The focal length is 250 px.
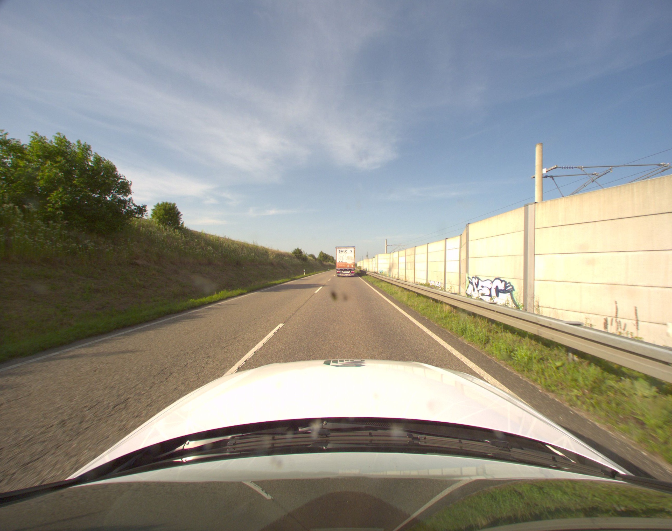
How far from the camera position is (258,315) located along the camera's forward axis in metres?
7.97

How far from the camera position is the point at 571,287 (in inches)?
347

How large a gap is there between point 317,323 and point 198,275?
1375 cm

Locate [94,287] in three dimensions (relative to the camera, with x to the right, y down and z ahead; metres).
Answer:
(-9.47, 0.90, 9.67)

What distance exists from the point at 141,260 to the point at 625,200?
813 inches

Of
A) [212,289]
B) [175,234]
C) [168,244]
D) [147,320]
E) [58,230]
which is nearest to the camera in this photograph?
[147,320]

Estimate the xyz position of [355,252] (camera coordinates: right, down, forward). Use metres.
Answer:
(1.85, -1.42, 32.67)

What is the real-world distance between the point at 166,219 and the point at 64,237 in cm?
1147

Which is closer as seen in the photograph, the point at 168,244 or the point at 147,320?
the point at 147,320

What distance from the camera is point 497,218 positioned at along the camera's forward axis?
12.3 m

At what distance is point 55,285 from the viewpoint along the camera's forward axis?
869cm

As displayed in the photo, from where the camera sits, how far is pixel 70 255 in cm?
1045

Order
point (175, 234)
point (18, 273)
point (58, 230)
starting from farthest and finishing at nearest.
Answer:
point (175, 234) → point (58, 230) → point (18, 273)

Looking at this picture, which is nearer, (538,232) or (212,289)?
(538,232)

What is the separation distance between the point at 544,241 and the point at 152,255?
19.4 m

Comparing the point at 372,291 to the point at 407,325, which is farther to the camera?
the point at 372,291

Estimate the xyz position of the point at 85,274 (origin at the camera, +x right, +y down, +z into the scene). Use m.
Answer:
(-10.34, 0.44, 10.18)

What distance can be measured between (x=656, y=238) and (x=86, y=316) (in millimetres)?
17210

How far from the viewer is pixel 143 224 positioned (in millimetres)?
17991

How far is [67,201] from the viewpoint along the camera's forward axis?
36.0ft

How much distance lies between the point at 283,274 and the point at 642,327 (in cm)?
3409

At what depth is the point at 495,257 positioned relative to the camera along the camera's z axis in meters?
12.4

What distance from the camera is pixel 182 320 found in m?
7.34
